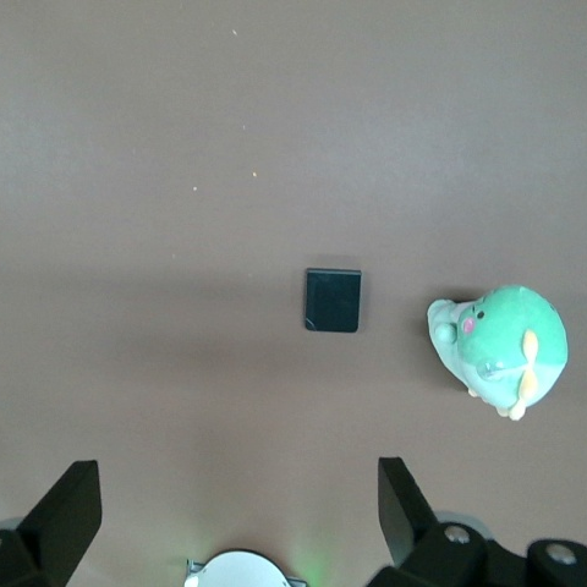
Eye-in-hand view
jaw tips to the green plush dinosaur forward along the gripper's pointing direction: 11.2 inches
the green plush dinosaur side relative to gripper (left/right): Right
